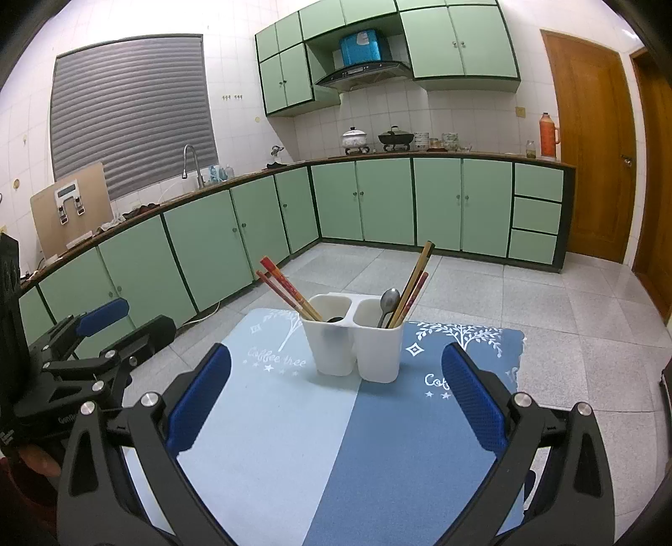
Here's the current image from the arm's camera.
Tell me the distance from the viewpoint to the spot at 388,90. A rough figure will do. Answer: Somewhere near 190 centimetres.
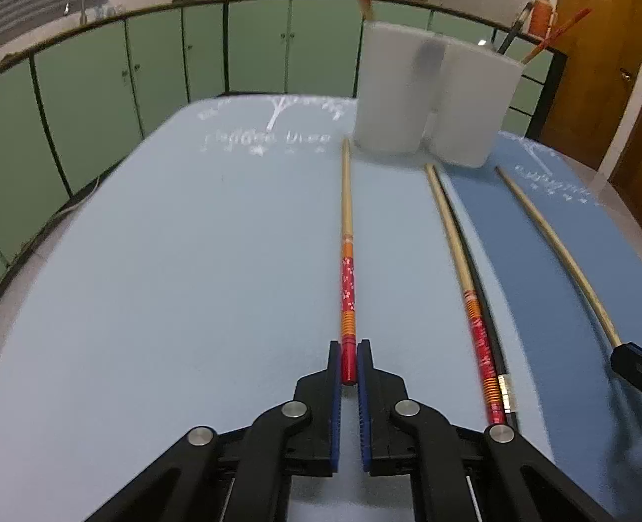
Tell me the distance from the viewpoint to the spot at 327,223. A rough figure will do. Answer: Somewhere near 20 centimetres.
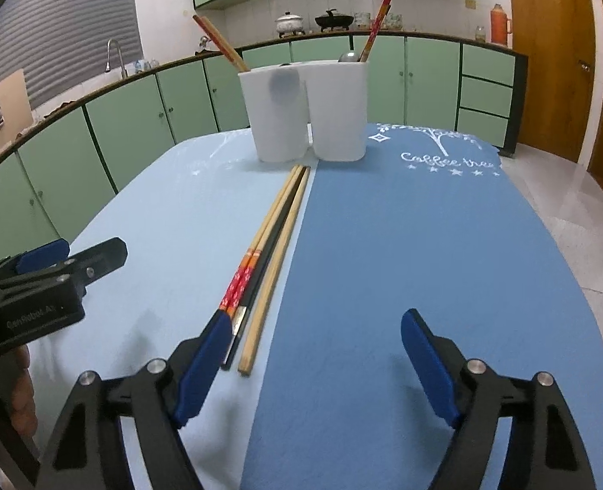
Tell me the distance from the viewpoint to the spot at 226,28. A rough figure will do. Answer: Somewhere near 204 centimetres.
